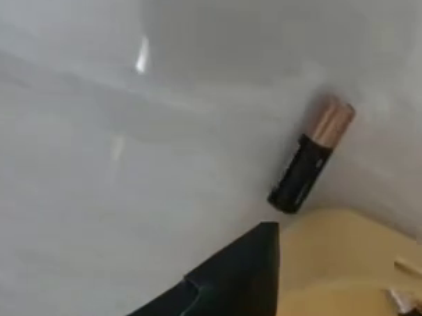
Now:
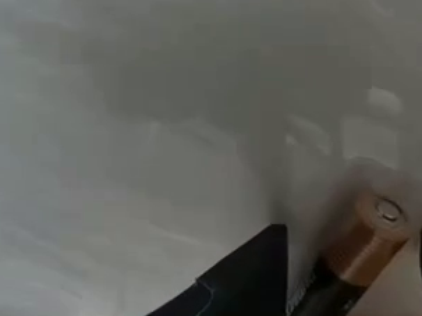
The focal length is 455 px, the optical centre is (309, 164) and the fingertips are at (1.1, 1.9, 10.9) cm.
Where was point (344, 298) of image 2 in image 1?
[315, 157]
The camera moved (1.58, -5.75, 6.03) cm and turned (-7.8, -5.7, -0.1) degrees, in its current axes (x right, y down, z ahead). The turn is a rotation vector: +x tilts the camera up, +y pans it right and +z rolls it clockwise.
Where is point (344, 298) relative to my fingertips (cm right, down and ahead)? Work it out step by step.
Match in image 1: (315, 157)
Lens distortion: small
Corrected for the turn = (315, 157) rotated by (7.8, 5.7, 0.1) degrees = (361, 94)
Shift in y = 94 - 298 = -204 px
Pixels from centre = 94 - 164 = -70 px
Depth = (focal length × move down - pixels from centre × move ahead) / shift = (455 × (-5.75) - (-70) × 6.03) / (-204) = (-2616.25 - (-422.1)) / (-204) = -2194.15 / (-204) = 10.8 cm
Right of the camera = (x - centre x) × depth / focal length = (344 - 309) × 10.8 / 455 = 0.8 cm
Down from the camera = (y - centre y) × depth / focal length = (298 - 164) × 10.8 / 455 = 3.2 cm
From the fingertips = (right, down, depth) - fingertips = (0.8, 3.2, 10.8) - (1.1, 1.9, 10.9) = (-0.3, 1.3, -0.1) cm
Between the fingers? maybe
